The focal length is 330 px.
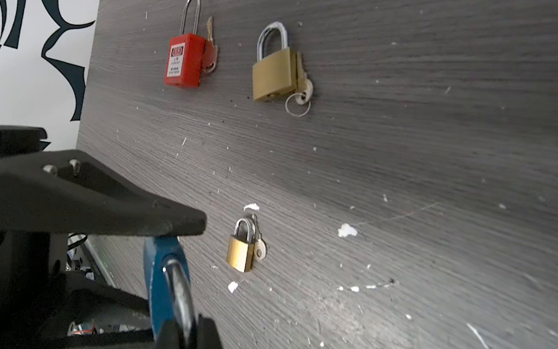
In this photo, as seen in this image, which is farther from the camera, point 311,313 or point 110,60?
point 110,60

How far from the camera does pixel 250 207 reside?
25.8 centimetres

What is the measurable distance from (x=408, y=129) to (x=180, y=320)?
5.78 inches

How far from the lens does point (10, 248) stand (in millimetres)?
109

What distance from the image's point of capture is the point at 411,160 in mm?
189

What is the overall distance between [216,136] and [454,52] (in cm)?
17.6

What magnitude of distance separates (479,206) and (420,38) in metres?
0.079

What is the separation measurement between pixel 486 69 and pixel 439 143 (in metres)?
0.034

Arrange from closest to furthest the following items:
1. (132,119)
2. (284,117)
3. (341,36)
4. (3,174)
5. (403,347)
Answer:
(3,174) → (403,347) → (341,36) → (284,117) → (132,119)

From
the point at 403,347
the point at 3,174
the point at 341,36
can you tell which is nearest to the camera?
the point at 3,174

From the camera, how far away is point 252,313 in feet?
0.820

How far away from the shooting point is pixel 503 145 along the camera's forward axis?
16.7 centimetres

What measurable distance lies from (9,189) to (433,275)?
7.13 inches

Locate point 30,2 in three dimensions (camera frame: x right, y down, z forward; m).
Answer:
(-0.476, -0.314, 0.526)

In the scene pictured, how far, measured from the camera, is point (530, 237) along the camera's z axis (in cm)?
16.1

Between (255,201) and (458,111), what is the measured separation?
132 millimetres

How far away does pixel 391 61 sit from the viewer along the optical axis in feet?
0.646

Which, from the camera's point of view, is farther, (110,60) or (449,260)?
(110,60)

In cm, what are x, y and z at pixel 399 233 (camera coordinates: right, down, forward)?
(5.5, 2.6, 19.1)

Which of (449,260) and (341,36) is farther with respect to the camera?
(341,36)

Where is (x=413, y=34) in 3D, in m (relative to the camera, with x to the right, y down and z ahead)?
(0.065, -0.068, 0.191)

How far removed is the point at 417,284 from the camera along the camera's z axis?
18.5 cm

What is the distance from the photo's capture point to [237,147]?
0.273 meters
